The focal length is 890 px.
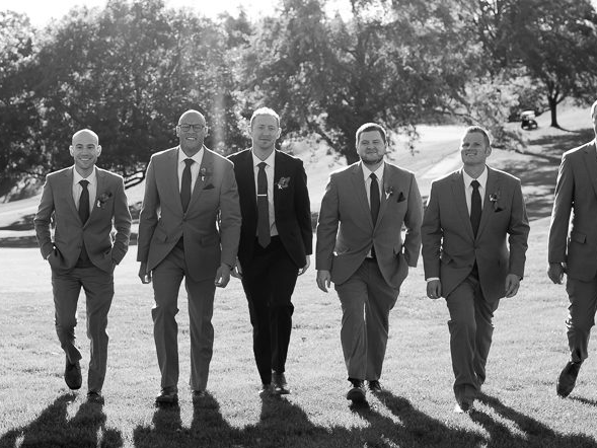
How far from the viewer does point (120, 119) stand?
132 feet

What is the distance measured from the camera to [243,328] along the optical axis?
1248 centimetres

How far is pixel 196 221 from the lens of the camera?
790cm

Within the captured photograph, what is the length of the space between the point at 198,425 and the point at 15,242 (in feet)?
94.0

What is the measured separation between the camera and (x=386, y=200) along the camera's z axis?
26.6 ft

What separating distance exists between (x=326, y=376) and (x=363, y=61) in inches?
1167

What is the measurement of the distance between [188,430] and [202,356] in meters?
1.28

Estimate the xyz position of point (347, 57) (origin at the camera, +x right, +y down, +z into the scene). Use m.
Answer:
(2.05, -7.07, 37.93)

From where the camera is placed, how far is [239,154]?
27.3ft

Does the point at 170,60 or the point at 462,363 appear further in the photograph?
the point at 170,60

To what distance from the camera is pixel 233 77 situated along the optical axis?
4196cm

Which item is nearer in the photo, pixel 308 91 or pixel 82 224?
pixel 82 224

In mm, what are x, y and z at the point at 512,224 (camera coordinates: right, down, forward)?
(1868, 6, 7885)

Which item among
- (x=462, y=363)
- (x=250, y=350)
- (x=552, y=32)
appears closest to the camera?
(x=462, y=363)

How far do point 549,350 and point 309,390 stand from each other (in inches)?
143

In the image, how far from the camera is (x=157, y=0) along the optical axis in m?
42.5

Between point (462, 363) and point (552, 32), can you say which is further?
point (552, 32)

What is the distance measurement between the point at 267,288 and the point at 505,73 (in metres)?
44.8

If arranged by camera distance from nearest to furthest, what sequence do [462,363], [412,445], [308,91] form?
[412,445] < [462,363] < [308,91]

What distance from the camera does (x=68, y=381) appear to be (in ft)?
26.5

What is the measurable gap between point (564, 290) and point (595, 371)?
5.60 meters

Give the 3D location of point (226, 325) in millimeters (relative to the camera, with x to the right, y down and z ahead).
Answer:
(-1036, 1466, 12704)

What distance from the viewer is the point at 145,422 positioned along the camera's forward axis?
6963 millimetres
